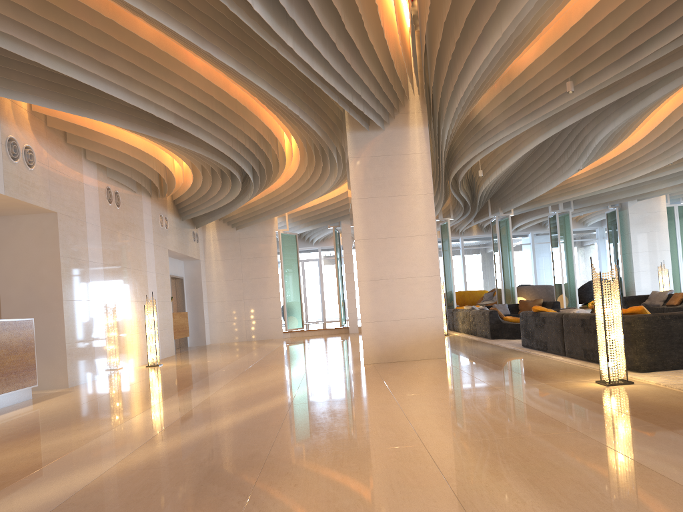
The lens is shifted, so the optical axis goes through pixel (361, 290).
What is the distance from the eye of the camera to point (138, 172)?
11883 millimetres

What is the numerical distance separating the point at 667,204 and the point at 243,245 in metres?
13.9

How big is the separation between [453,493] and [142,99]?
21.0ft

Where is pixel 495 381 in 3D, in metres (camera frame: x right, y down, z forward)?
(1.39, 0.96, 6.18)

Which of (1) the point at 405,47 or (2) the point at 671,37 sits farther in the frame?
(1) the point at 405,47

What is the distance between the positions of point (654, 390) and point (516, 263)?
22.1m

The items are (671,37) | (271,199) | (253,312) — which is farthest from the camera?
(253,312)

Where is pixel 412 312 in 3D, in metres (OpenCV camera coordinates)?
(0.76, 0.34, 8.92)

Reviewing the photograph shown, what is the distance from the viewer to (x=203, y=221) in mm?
16829

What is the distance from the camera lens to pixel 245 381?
309 inches

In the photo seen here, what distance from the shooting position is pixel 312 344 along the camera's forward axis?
47.8 feet

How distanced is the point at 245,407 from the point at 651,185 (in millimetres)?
15076

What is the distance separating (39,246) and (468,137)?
7358mm

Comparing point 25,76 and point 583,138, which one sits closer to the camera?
point 25,76

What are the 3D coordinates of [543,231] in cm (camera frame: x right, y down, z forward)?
(803, -262, 2619)

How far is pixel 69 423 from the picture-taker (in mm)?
5597

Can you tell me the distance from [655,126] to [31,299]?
11.5 m

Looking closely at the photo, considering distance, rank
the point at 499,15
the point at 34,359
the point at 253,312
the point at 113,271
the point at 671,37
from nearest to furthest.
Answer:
the point at 499,15 → the point at 671,37 → the point at 34,359 → the point at 113,271 → the point at 253,312

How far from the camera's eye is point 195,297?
59.0 feet

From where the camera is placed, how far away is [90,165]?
10.1 metres

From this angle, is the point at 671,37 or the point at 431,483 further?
the point at 671,37

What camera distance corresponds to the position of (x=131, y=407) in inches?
247

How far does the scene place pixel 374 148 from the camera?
8.96 metres
